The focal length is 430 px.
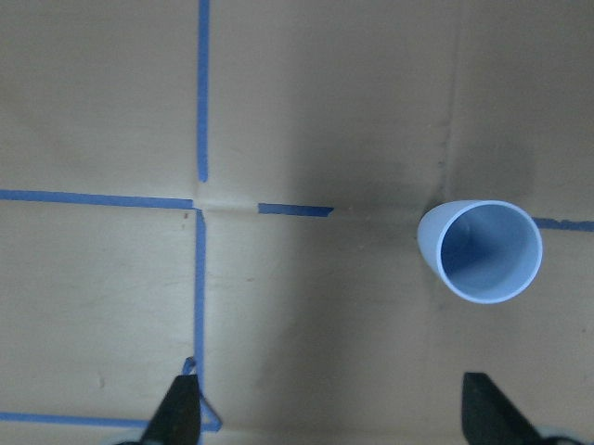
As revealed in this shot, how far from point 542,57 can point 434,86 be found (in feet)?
0.339

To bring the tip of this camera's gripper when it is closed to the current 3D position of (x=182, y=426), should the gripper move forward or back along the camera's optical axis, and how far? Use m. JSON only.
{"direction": "back", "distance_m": 0.038}

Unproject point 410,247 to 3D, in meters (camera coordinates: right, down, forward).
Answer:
(0.109, 0.025, 0.427)

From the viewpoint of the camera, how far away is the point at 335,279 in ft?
1.417

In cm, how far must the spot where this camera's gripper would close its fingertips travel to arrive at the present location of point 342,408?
32.4

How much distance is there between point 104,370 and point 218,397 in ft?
0.400

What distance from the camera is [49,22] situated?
39.8 cm

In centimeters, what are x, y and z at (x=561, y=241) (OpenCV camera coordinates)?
(25.9, 2.0, 42.6)

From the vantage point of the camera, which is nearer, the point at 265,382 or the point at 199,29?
the point at 199,29

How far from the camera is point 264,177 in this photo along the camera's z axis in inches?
16.45

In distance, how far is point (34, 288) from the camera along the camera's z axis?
0.435m

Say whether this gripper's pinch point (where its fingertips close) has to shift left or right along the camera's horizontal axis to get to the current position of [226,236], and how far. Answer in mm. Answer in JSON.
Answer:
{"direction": "left", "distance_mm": 85}

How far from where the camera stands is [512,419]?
11.4 cm

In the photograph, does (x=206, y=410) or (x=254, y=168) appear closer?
(x=254, y=168)

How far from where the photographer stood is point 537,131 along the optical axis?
16.15 inches

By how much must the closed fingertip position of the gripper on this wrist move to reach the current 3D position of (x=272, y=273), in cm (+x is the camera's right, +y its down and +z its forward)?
(-4.1, -0.6, 27.1)

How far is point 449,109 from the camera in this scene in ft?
1.338

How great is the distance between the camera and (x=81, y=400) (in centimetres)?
45.2

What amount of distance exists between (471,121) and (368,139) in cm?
9.8

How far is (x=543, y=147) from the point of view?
41.2 cm

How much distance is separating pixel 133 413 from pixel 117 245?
182 mm

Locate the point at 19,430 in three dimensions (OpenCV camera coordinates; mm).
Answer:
(-301, 224, 456)

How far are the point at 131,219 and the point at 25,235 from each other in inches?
4.26

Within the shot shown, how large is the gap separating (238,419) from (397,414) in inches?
6.64

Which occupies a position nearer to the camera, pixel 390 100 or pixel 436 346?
pixel 390 100
